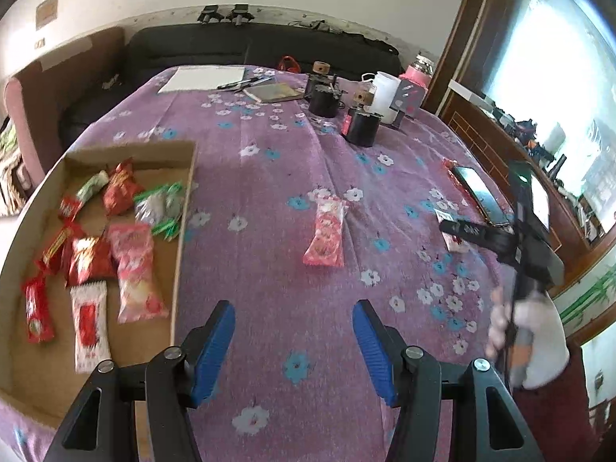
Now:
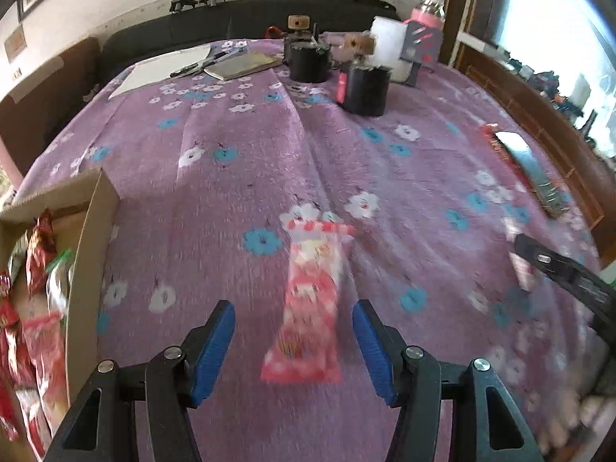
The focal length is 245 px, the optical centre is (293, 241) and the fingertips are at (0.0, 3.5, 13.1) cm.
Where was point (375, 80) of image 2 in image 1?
[369, 123]
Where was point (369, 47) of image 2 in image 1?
[369, 100]
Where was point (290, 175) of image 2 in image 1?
[313, 172]
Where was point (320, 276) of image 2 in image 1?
[333, 218]
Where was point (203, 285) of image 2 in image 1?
[264, 219]
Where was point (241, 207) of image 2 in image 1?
[285, 185]
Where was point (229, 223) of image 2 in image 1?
[277, 191]
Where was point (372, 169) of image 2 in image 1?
[360, 178]
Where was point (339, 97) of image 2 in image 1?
[344, 131]
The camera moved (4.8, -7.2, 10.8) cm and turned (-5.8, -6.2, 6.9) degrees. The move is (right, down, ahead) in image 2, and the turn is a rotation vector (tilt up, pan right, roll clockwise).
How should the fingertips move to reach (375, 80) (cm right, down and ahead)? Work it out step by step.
In image 1: (369, 123)
Lens distortion: too large to triangulate
Depth ≈ 20.6 cm
Right of the camera ≈ 8.6 cm
Down from the camera ≈ -16.8 cm
From the fingertips = (right, down, depth) - fingertips = (8.6, -16.8, 20.6) - (0.0, 3.5, 13.1) = (8.6, -20.3, 7.5) cm
If I closed now, would that point be between the fingertips? no
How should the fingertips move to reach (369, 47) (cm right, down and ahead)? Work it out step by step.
In image 1: (369, 100)
Lens distortion: too large to triangulate
Depth ≈ 18.9 cm
Right of the camera ≈ 8.0 cm
Down from the camera ≈ -20.5 cm
From the fingertips = (right, down, depth) - fingertips = (8.0, -20.5, 18.9) - (0.0, 3.5, 13.1) = (8.0, -24.0, 5.8) cm
If I closed now, would that point be between the fingertips? no
